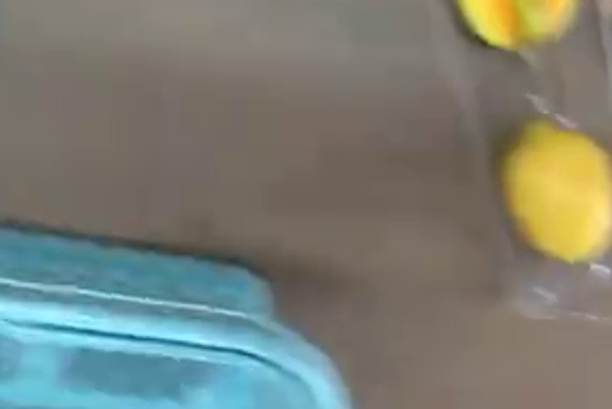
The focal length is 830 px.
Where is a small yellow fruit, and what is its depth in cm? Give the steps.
Pixel: (561, 189)
Edges: (539, 253), (583, 135)
Apparent span = √((583 - 539)² + (253 - 135)²) = 126 px
True span ≈ 7.4 cm
Distance from the camera = focal length · true span / apparent span = 830 · 7.4 / 126 = 48.7 cm
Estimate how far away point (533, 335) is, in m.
0.571
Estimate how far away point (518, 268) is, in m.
0.550
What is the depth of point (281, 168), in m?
0.497
